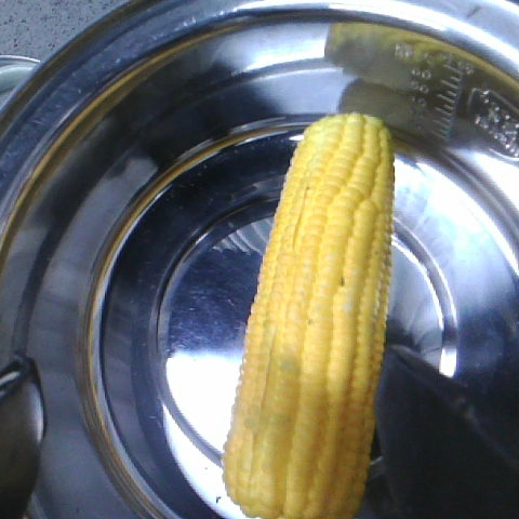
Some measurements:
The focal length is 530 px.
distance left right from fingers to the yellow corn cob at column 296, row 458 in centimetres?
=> Looks like 2.9 cm to the right.
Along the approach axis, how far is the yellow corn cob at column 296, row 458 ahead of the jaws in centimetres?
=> 3.4 cm.
